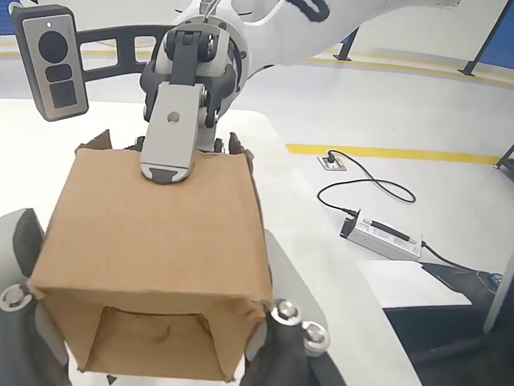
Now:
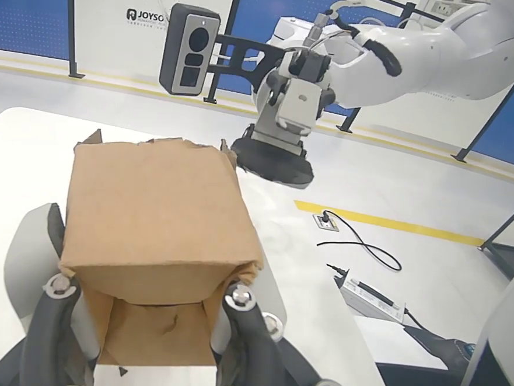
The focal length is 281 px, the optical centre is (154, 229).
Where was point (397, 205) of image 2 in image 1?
[406, 132]
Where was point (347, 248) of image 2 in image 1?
[357, 187]
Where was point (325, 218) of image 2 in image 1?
[330, 159]
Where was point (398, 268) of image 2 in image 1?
[412, 200]
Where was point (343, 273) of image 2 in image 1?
[355, 214]
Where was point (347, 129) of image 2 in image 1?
[345, 58]
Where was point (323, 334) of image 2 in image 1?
[329, 299]
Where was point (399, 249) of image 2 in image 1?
[411, 179]
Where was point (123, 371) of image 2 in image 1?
[112, 379]
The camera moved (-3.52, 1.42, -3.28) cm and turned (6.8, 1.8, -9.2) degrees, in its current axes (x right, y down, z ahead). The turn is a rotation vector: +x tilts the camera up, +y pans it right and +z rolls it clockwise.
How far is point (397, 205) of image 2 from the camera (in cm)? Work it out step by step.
Match in image 1: (406, 132)
Lens distortion: too large to triangulate
Depth ≈ 186.5 cm
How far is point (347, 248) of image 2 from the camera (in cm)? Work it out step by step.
Match in image 1: (357, 187)
Lens distortion: too large to triangulate
Depth ≈ 143.6 cm
